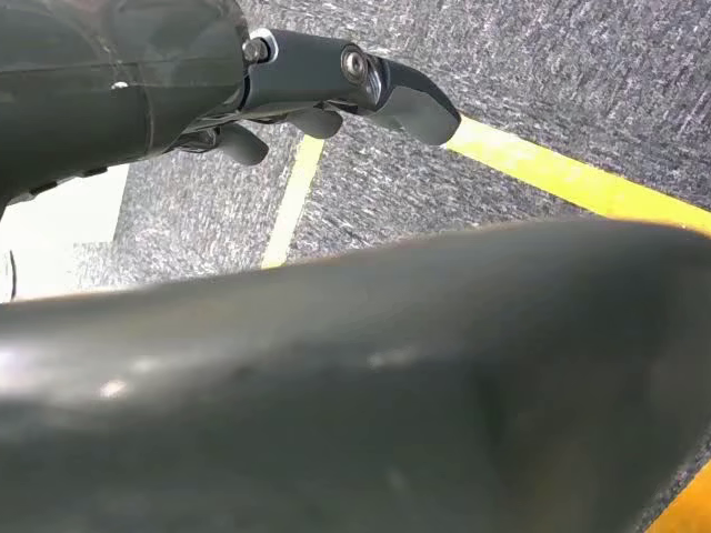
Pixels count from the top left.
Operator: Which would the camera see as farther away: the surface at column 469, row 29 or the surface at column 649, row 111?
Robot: The surface at column 469, row 29
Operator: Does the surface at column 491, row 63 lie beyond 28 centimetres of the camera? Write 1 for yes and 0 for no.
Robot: 1
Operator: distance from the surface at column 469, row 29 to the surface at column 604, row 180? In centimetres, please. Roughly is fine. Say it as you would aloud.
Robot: Twenty-three centimetres
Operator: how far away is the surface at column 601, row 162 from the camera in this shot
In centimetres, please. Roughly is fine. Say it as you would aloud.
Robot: Fifty-one centimetres
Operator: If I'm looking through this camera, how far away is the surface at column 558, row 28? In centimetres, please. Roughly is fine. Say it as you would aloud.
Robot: Fifty-two centimetres
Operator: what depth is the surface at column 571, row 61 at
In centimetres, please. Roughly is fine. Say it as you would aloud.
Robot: Fifty-two centimetres
